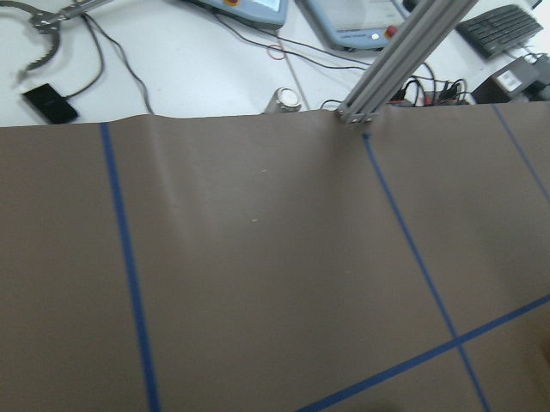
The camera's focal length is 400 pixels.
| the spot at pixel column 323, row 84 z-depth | 79.5 centimeters |
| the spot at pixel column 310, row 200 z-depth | 54.7 centimeters |
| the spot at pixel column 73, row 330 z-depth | 39.0 centimeters |
